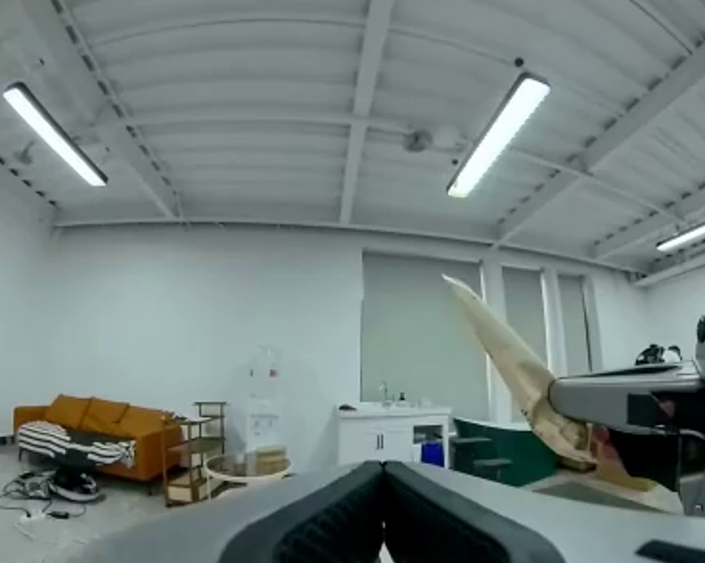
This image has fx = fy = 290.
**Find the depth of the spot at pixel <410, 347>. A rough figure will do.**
3.1 m

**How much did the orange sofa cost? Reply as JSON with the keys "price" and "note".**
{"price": null, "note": "The photo doesn't show what the sofa cost, so I can't tell."}

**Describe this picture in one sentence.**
A wide view of a white-walled room with bright ceiling lights, an orange sofa on the left, a white sink cabinet near the middle, and dark gripper jaws in the foreground, with a robotic arm holding something cream-coloured on the right.

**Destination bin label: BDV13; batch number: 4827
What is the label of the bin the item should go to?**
The destination bin label is BDV13.

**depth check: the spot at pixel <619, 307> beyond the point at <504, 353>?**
yes

